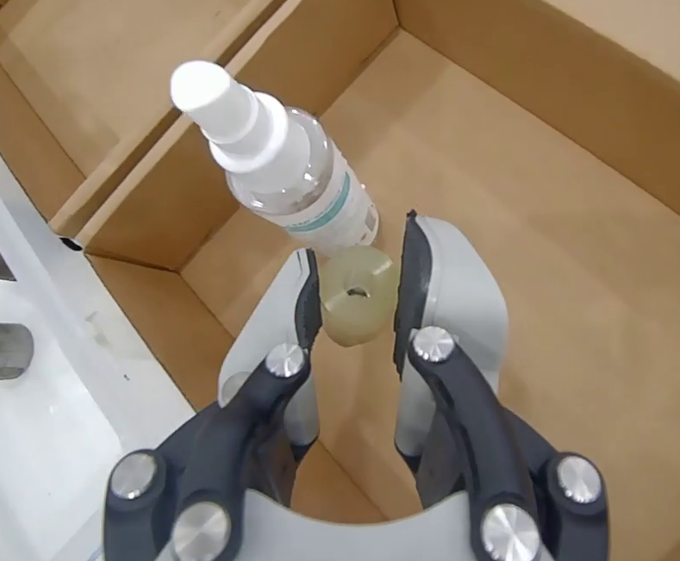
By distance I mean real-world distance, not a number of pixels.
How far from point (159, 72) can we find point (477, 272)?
0.287 meters

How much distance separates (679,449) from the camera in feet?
0.553

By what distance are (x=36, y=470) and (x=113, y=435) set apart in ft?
0.215

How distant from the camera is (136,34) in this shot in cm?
29.9

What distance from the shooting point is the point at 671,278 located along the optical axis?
177 millimetres

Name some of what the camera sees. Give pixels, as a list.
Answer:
- upright clear spray bottle [285,174]
- small pale yellow bushing [354,302]

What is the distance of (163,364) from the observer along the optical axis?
0.175 m

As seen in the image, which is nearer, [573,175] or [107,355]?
[107,355]

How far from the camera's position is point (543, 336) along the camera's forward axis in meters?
0.192

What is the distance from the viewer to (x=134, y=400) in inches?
5.80

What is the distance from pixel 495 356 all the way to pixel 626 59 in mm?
130

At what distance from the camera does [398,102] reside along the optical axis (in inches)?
9.01

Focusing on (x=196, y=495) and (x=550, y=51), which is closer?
(x=196, y=495)

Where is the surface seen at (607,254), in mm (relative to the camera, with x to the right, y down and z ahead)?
(128, -12, 187)

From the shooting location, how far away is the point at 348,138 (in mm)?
236

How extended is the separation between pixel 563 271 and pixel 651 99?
8.4cm

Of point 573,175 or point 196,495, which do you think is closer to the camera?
point 196,495

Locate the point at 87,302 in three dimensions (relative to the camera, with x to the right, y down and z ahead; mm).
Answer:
(-102, 9, 172)
